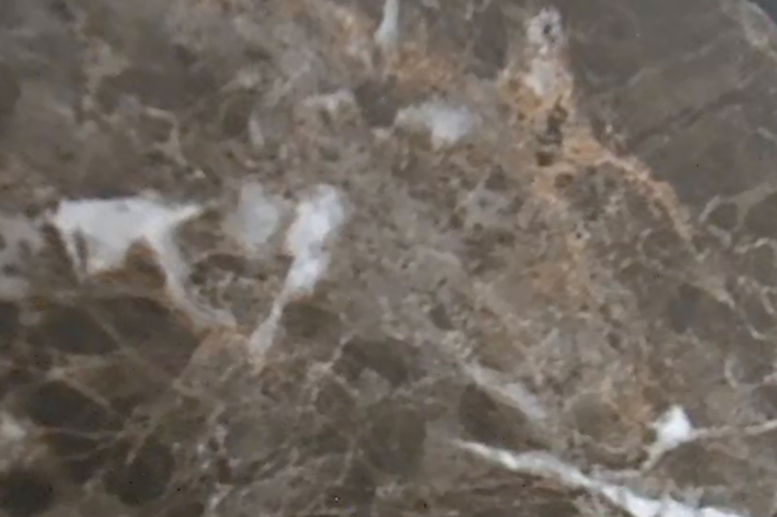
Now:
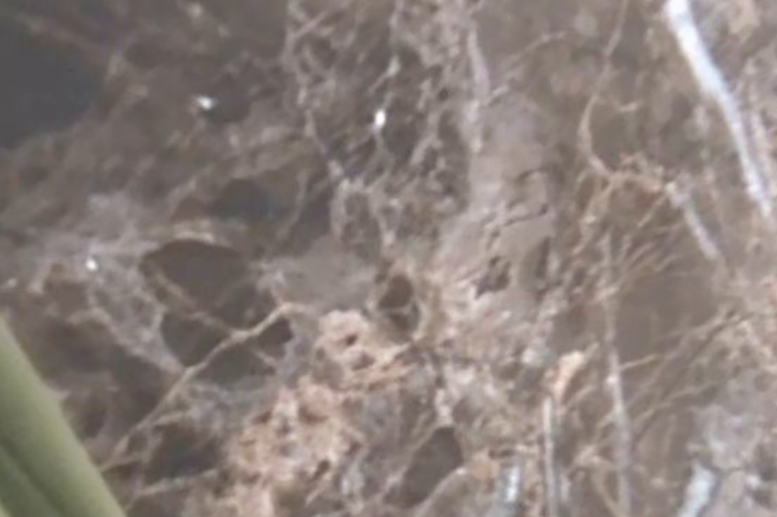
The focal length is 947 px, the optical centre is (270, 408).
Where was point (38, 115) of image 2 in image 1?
out of view
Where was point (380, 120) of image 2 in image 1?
out of view
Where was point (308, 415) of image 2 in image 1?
out of view
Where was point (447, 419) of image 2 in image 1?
out of view
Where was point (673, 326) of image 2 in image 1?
out of view
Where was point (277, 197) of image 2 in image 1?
out of view
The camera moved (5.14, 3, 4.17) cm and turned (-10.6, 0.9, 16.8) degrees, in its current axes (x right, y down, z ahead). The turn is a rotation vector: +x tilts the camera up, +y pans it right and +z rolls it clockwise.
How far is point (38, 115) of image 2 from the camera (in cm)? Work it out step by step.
Match in image 1: out of view, so can't triangulate
Depth by eye ≈ 10.3 cm
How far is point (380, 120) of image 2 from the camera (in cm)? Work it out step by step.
Match in image 1: out of view, so can't triangulate
Depth by eye ≈ 12.3 cm
